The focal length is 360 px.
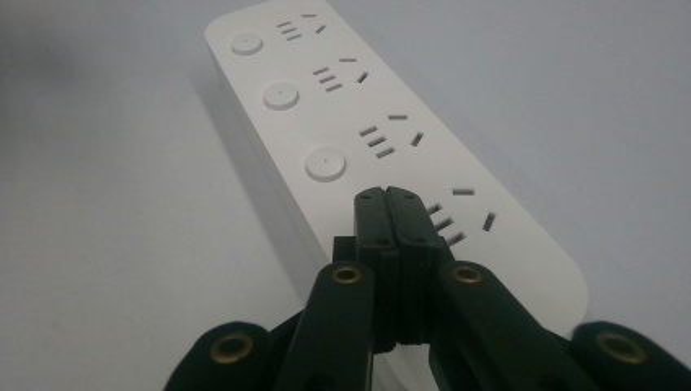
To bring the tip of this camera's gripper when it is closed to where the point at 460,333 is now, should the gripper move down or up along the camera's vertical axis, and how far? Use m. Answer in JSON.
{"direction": "down", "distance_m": 0.016}

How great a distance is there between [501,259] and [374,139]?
6.3 cm

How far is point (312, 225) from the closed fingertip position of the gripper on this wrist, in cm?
2.1

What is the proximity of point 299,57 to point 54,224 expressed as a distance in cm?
13.3

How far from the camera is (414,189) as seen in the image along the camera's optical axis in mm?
125

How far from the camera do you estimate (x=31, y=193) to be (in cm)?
16.6

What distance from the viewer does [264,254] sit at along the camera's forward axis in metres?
0.148

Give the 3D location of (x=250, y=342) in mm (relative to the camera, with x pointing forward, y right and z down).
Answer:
(56, -15, 23)

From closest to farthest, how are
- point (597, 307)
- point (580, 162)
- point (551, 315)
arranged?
point (551, 315) → point (597, 307) → point (580, 162)

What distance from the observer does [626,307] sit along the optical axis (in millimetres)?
133

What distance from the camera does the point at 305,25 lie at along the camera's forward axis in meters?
0.179

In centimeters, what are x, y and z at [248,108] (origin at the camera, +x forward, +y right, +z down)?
(15.0, -4.1, -3.7)

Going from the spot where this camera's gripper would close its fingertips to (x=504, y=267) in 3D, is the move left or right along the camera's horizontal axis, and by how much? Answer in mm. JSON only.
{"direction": "right", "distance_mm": 40}

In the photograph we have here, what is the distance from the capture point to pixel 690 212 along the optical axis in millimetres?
154

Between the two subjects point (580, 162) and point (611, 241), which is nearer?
point (611, 241)

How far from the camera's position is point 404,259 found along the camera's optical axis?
71 millimetres

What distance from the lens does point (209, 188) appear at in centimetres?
16.6

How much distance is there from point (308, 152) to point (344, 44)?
0.219 ft

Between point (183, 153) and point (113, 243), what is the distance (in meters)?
0.052

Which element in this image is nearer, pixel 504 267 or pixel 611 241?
pixel 504 267

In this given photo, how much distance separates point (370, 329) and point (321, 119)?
10.4 centimetres

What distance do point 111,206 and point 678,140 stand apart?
275 millimetres

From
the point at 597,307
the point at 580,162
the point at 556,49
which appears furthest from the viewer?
the point at 556,49

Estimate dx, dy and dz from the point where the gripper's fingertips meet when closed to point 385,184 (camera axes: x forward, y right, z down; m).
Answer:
(0.014, 0.006, -0.010)

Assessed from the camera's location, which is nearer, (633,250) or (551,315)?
(551,315)

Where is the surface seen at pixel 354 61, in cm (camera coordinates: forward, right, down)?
(16.4, 0.4, -6.2)

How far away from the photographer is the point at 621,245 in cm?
14.7
